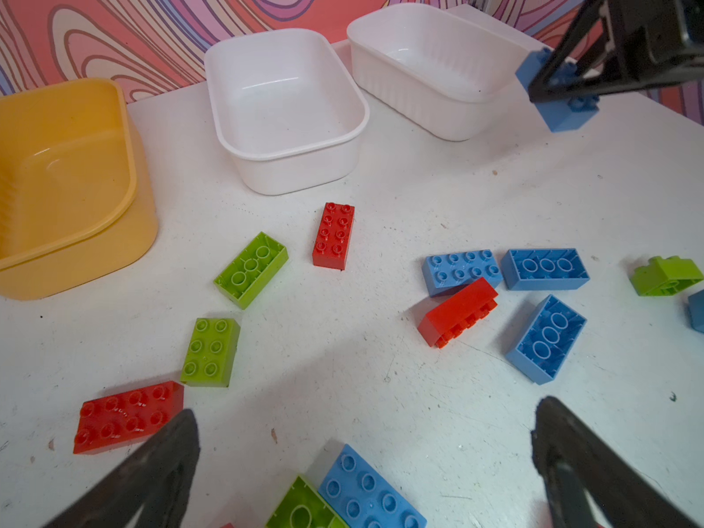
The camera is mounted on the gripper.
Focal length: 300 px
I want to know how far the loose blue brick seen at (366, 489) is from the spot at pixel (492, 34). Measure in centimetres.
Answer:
Best guess: 52.0 centimetres.
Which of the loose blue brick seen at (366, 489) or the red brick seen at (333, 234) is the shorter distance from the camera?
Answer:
That's the loose blue brick.
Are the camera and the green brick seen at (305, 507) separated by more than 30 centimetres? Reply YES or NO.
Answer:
NO.
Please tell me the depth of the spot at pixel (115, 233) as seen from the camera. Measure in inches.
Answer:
I'd estimate 9.8 inches.
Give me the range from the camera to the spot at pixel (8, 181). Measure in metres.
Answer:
It's 0.321 metres away.
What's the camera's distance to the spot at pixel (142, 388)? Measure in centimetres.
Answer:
Roughly 21.7 centimetres.
